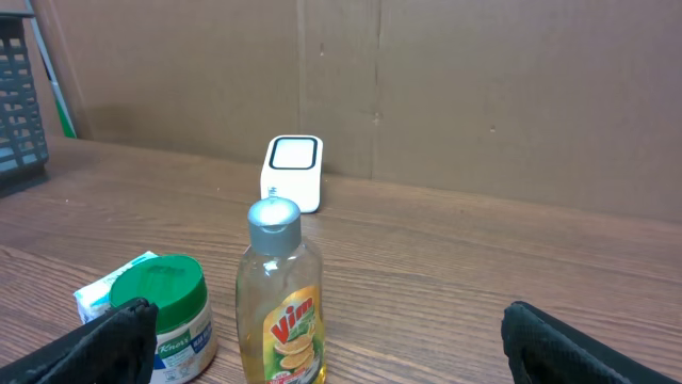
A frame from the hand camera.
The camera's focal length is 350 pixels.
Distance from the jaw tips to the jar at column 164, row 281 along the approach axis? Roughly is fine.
Along the gripper's pointing direction, the jar at column 164, row 281 lies ahead of the fingertips by 14cm.
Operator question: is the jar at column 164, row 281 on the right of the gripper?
no
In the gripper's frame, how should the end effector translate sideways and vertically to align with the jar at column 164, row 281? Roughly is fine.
The alignment correction needed for the jar at column 164, row 281 in the tool frame is 13cm to the left and 10cm down.
